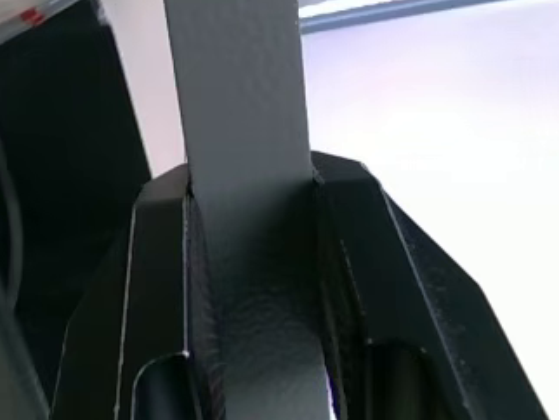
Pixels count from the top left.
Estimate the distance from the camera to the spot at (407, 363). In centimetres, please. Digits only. 6.6
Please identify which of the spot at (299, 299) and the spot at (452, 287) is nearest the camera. spot at (452, 287)
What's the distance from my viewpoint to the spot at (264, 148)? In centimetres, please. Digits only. 8.7
